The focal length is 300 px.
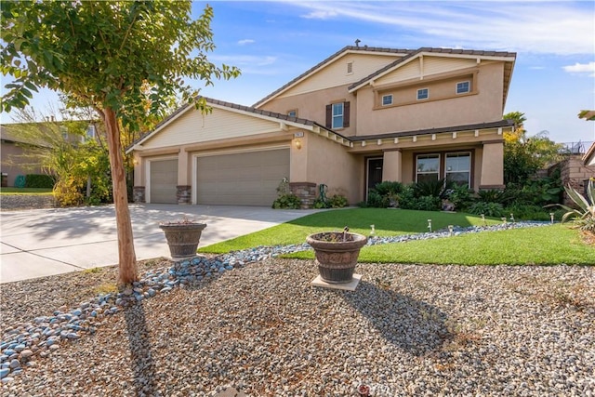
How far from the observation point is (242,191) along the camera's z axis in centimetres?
1309

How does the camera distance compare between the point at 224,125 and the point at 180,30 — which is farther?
the point at 224,125

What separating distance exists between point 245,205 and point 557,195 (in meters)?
11.6

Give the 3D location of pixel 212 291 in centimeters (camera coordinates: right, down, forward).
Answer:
(-96, 105, 335)

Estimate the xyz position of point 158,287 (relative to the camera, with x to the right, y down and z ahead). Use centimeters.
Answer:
(-164, 105, 351)

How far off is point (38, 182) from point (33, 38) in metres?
29.3

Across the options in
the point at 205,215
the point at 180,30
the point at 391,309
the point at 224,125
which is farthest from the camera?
the point at 224,125

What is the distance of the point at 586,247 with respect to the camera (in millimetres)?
4043

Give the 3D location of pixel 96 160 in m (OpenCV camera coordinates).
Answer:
(-9.72, -1.84, 14.34)

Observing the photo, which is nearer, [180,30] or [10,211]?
[180,30]

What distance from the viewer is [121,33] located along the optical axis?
291 cm

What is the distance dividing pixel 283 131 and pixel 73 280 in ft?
28.6

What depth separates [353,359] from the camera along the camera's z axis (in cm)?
213

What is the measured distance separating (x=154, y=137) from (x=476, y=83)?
1499 centimetres

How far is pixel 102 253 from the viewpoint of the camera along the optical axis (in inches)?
202

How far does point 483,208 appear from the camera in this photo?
969cm

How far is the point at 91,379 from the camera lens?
202 centimetres

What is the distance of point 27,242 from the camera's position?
19.3 ft

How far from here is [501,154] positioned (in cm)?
1094

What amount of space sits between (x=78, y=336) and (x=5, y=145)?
31.5 m

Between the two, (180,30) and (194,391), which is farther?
(180,30)

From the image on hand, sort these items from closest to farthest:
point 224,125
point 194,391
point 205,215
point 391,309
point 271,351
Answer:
point 194,391
point 271,351
point 391,309
point 205,215
point 224,125

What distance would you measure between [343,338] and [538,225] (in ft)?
22.1
